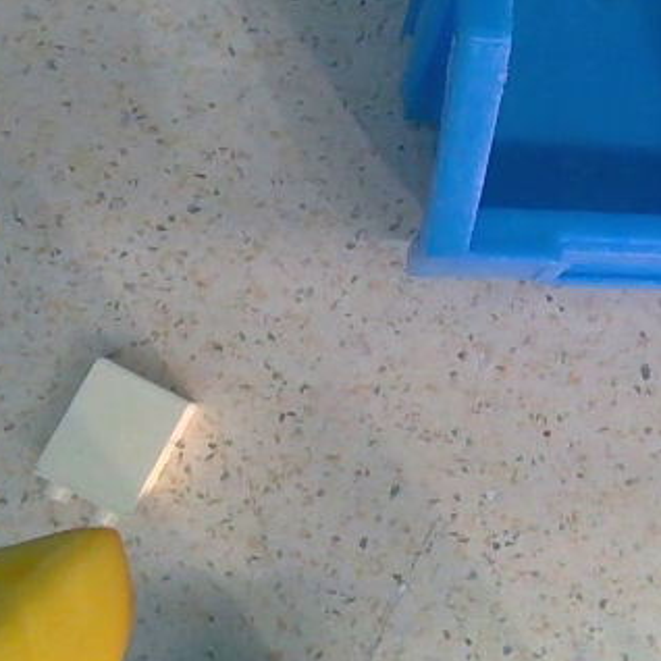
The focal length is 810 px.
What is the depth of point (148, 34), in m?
0.277
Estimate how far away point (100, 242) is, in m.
0.262
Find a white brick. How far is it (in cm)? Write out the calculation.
Position in the image: (117, 437)
Edge pixels: (83, 500), (146, 380)
Span in the image = √((146 − 83)² + (500 − 380)²) = 136 px
Actual span ≈ 3.9 cm
Depth = focal length × actual span ÷ span in the image = 810 × 3.9 ÷ 136 = 23.2 cm
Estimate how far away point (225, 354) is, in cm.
26.1
